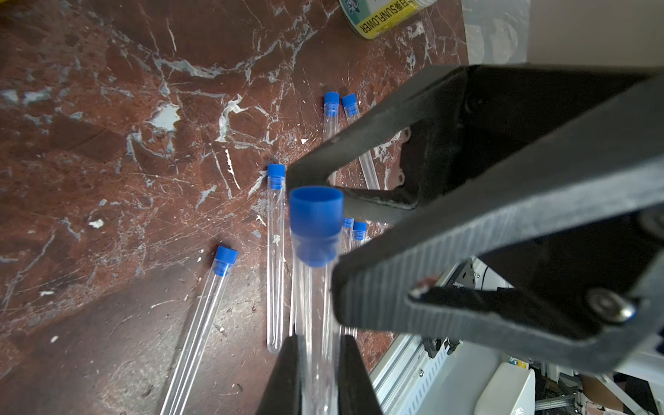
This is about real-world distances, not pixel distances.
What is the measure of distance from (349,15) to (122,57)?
229 mm

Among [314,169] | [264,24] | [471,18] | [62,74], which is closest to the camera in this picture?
[314,169]

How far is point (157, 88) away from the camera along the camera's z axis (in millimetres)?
167

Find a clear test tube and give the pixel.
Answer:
(314, 313)

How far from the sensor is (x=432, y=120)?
0.334ft

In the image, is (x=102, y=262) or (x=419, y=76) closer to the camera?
(x=419, y=76)

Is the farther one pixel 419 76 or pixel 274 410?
pixel 419 76

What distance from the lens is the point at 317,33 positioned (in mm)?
259

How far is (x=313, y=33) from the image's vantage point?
25.5 cm

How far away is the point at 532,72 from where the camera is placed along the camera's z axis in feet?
0.264

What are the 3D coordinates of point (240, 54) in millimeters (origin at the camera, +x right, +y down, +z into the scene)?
(-76, -119, 205)

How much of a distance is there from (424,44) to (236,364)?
1.547 feet

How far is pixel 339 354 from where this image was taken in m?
0.083

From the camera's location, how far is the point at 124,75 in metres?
0.155

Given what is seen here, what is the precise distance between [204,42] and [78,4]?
2.74 inches

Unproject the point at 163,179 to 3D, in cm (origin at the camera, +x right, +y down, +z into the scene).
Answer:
(-11.9, -1.8, 17.1)

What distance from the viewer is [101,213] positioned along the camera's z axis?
0.150m

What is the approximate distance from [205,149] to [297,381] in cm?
17.1
